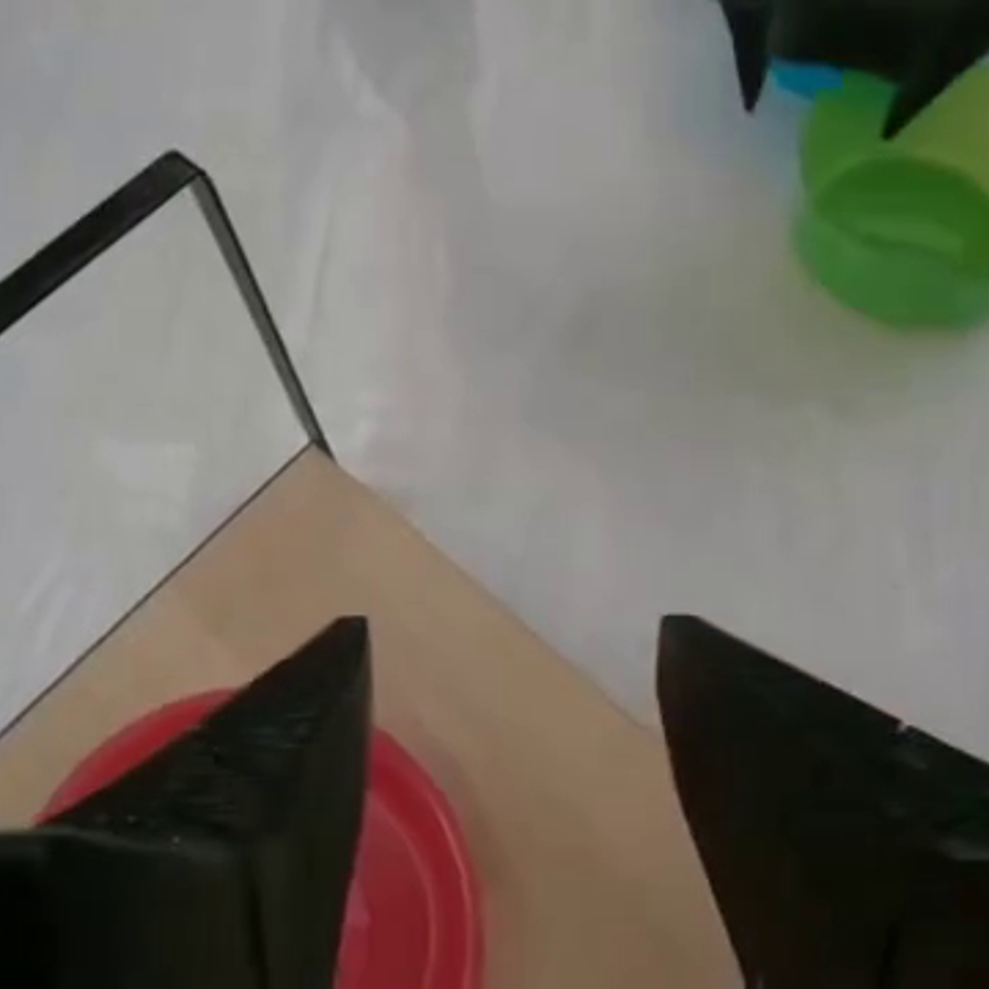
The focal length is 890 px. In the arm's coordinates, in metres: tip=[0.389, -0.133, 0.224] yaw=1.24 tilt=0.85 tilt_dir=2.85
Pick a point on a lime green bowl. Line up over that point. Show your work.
Lime green bowl: pixel (949, 210)
Going straight down, the gripper lands at: (495, 854)
Gap right in the picture ≈ 0.212 m
Gap up in the picture ≈ 0.272 m
Picture right, in the arm's axes = (cos(yaw), sin(yaw)) = (cos(1.24), sin(1.24)) = (0.325, 0.946)
Picture up, in the arm's axes = (-sin(yaw), cos(yaw)) = (-0.946, 0.325)
Move = gap right × picture right + gap up × picture up = 0.212 × (0.325, 0.946) + 0.272 × (-0.946, 0.325) = (-0.188, 0.289) m
Target = tip + move = (0.389, -0.133) + (-0.188, 0.289) = (0.201, 0.156) m
Length of the move = √((-0.188)² + 0.289²) = 0.345 m
Lined up already (within 0.02 m)? 0.345 ≥ 0.02, so no
